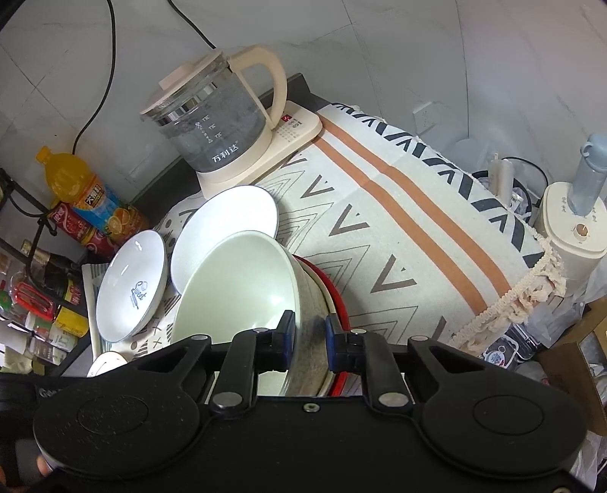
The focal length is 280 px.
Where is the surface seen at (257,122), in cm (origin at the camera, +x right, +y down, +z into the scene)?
(-7.8, -18.7, 37.8)

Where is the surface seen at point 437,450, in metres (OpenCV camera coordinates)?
(0.024, 0.037, 0.039)

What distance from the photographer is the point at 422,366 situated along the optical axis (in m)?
0.07

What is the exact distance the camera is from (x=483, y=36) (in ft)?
1.64

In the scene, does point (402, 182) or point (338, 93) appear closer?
point (402, 182)

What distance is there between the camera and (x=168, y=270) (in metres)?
0.40

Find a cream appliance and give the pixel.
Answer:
(573, 228)

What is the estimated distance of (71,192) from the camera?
343mm

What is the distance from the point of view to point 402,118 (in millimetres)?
700

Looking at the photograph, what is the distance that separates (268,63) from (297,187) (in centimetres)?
19.4

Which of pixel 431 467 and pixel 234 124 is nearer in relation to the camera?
pixel 431 467

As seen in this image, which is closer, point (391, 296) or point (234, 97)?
point (391, 296)

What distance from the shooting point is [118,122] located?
15.25 inches

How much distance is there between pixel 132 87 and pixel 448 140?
93.8 centimetres

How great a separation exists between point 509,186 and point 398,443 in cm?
74.8

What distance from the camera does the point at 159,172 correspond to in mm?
498

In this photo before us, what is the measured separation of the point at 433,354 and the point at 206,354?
7.1 centimetres

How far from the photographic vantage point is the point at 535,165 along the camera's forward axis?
0.66 meters
